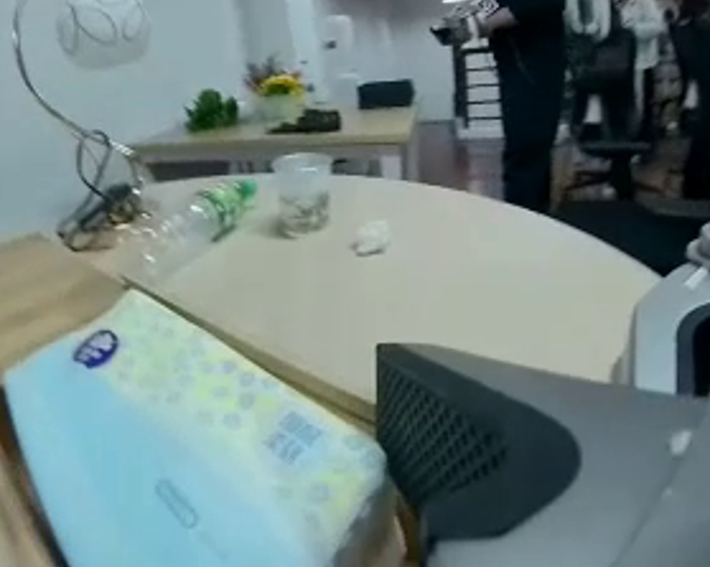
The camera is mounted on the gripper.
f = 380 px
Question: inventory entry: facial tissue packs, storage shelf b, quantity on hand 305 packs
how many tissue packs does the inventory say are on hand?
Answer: 305 packs

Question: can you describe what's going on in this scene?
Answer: a pale table with a curved edge holds a clear plastic bottle on its side, a clear cup and a crumpled white scrap, with a blue and yellow tissue pack in the foreground. behind it there's another table with a green plant and yellow flowers, and a person in dark clothes is standing further back. a dark grey piece of equipment with a mesh-like panel sticks in from the lower right.

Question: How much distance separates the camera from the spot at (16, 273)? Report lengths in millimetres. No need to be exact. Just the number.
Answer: 227

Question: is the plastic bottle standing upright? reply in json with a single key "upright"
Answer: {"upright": false}

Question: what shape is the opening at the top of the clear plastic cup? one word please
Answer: round

